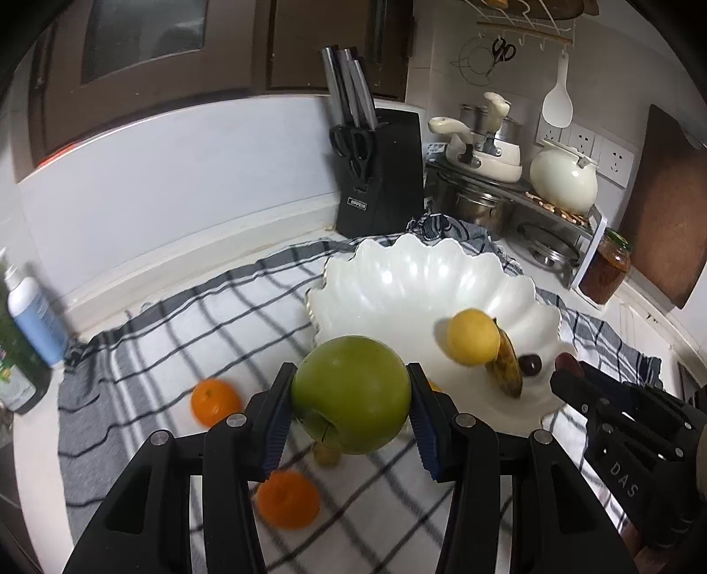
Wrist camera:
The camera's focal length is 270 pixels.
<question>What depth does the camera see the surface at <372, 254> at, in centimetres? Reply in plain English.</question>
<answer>The surface at <372, 254> appears at a camera distance of 33.3cm.</answer>
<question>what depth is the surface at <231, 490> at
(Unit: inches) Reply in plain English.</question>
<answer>The camera sees the surface at <231, 490> at a depth of 1.8in.</answer>
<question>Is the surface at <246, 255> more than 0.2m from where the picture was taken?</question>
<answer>Yes</answer>
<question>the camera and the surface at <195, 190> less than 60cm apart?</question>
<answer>Yes</answer>
